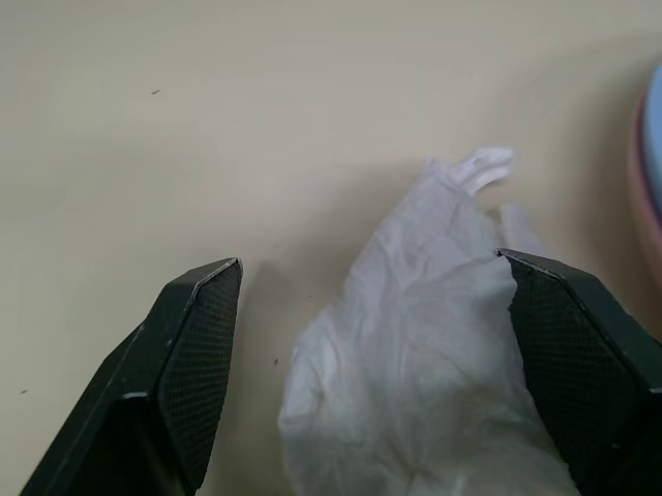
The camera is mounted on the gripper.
distance the crumpled white tissue at pixel x=415, y=352 and point x=613, y=335
(Unit: m)
0.03
Say which is more distant from the camera: point x=577, y=338 or point x=228, y=264.
point x=228, y=264
Would the crumpled white tissue at pixel x=415, y=352 be more than 0.04 meters from the camera in this shot?
yes
depth of point x=499, y=352
(Unit: m)
0.08
depth from camera for point x=613, y=335
(Unit: m)
0.06
